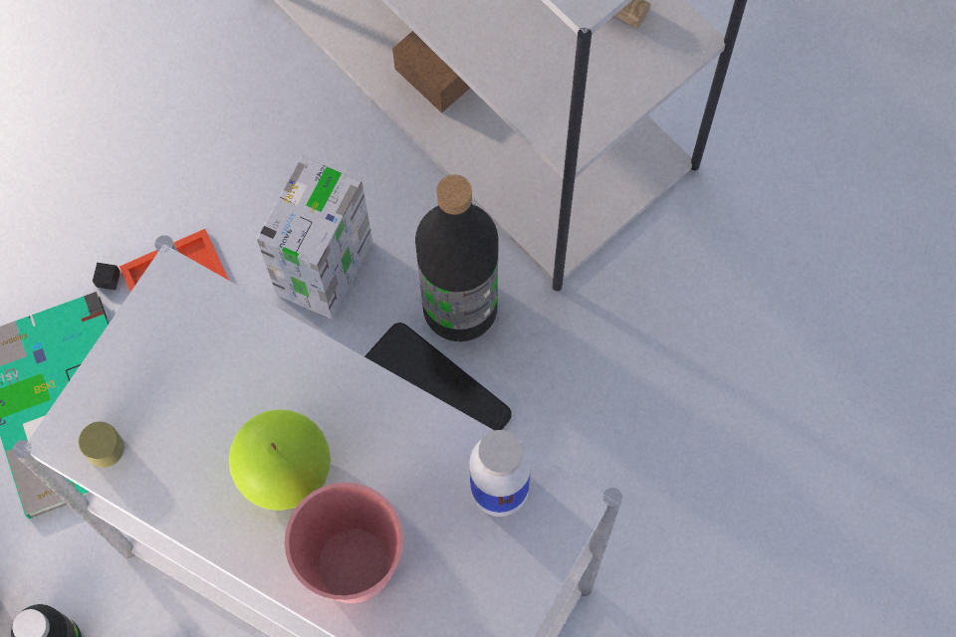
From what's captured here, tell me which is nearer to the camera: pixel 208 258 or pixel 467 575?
pixel 467 575

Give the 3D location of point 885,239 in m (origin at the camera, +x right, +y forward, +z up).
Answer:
(0.419, 1.766, 0.081)

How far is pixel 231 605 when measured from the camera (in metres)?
1.634

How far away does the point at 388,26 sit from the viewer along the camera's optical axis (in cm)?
183.6

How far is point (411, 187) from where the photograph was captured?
178.8 centimetres

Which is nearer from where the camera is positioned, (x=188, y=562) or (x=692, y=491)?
(x=188, y=562)

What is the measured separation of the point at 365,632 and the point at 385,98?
2.390 feet

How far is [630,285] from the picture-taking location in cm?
175.2

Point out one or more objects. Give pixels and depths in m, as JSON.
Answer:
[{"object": "bottle", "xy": [500, 473], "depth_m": 1.168}, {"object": "box", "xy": [316, 237], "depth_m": 1.601}]

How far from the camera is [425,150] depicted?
179.3 centimetres

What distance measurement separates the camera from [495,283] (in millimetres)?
1641

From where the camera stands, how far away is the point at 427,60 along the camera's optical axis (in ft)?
5.803

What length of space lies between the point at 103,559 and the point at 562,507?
23.12 inches

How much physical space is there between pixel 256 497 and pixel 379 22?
2.481 feet

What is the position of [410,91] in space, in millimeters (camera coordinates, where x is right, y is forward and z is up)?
(-71, 1811, 240)

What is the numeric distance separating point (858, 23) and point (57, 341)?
2.972 feet

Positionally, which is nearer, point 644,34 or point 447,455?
point 447,455

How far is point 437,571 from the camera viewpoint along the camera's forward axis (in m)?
1.257
